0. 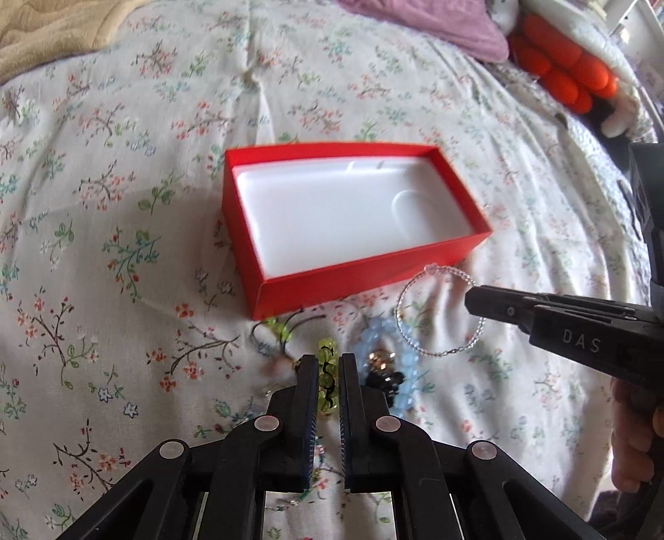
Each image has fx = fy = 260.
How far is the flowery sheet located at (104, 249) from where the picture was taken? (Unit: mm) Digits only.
170
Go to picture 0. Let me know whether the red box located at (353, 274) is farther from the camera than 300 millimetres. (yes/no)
No
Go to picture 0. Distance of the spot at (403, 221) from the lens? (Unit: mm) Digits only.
220
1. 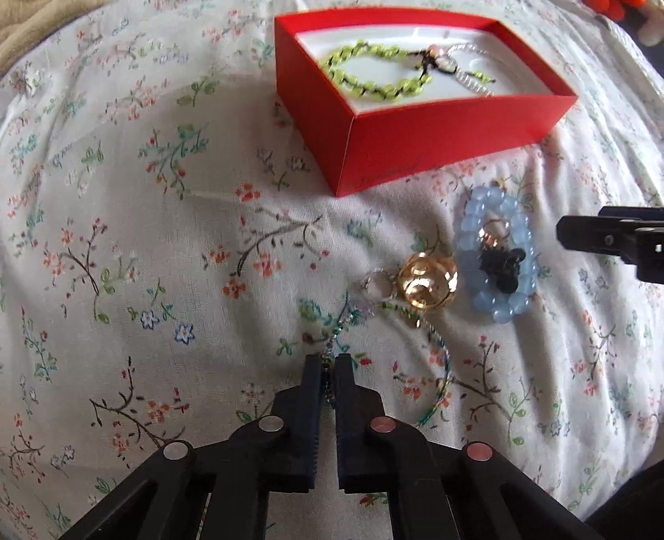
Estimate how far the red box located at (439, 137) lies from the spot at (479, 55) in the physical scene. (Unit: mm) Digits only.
109
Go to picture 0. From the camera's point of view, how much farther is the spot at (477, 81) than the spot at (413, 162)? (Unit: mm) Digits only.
167
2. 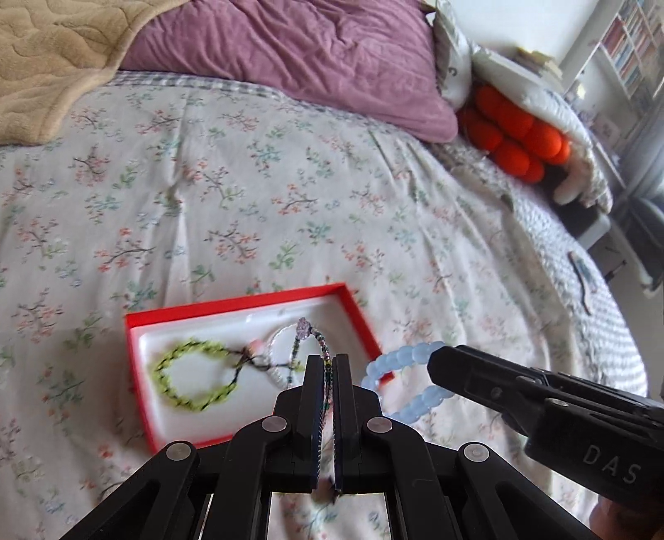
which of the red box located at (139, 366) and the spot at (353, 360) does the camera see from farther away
spot at (353, 360)
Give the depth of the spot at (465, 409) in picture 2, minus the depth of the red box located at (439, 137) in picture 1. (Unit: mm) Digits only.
167
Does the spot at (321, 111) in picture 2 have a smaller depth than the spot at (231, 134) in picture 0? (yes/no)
No
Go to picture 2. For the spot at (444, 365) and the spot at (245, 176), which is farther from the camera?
spot at (245, 176)
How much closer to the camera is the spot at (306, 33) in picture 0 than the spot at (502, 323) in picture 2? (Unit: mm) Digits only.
98
